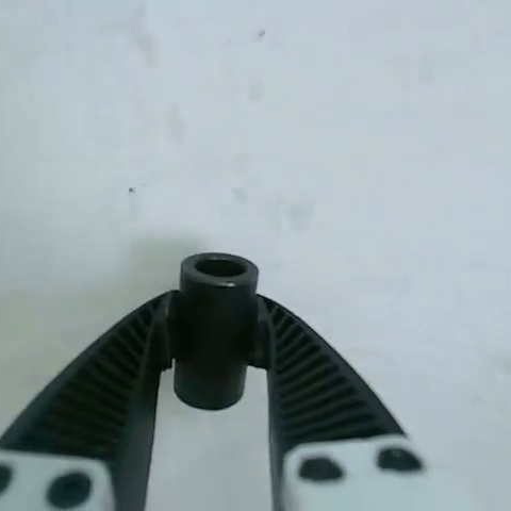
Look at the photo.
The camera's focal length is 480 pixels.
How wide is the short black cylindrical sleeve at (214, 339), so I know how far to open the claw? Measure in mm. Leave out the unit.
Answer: 22
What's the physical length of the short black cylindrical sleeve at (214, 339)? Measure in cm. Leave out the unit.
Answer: 4.2
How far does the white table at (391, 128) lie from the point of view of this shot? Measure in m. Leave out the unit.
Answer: 0.148
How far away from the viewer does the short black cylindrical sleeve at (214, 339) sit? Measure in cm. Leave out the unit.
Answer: 12.3
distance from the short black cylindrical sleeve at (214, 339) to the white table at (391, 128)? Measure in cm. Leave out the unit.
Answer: 8.4
